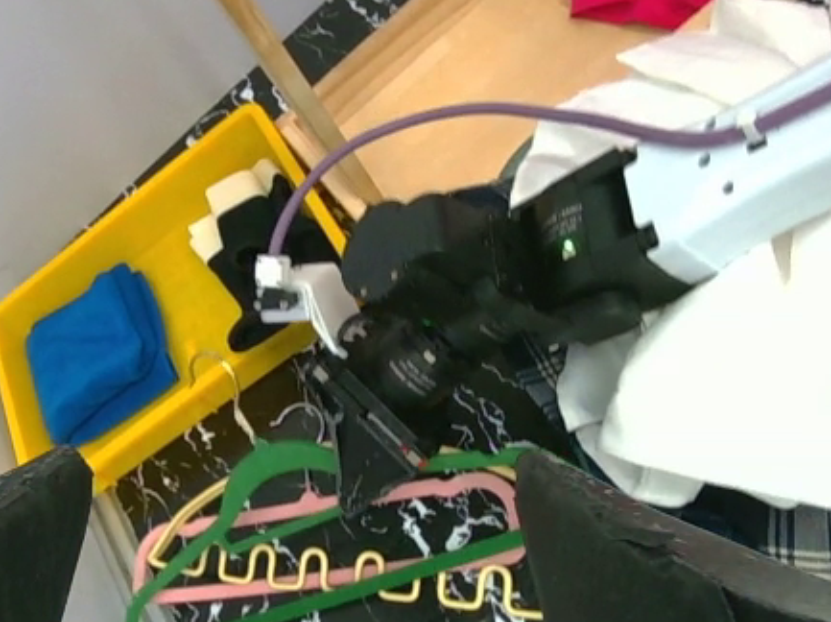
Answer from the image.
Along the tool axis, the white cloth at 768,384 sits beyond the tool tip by 13.9 cm.
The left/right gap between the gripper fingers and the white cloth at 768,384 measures 21.0 cm to the right.
